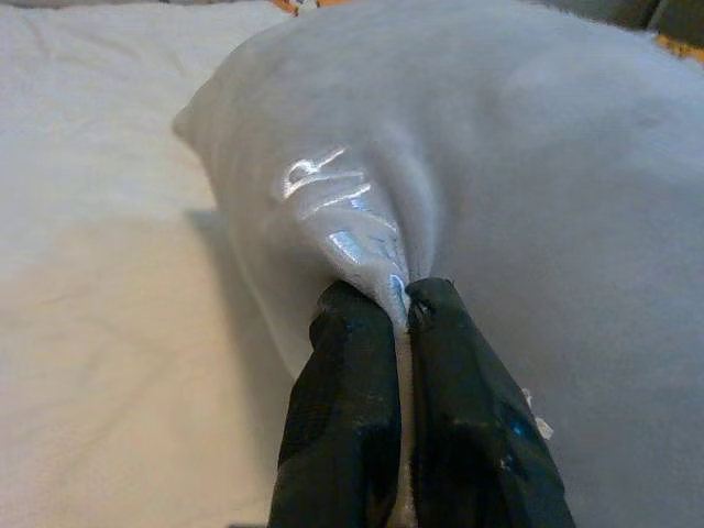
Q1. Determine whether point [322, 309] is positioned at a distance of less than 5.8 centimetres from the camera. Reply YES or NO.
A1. NO

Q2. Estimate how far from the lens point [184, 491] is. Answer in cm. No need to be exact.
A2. 23 centimetres

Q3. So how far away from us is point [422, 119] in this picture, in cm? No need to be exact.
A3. 13 centimetres

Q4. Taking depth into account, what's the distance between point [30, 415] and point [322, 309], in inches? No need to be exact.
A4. 10 inches

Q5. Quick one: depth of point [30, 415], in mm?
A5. 253 millimetres

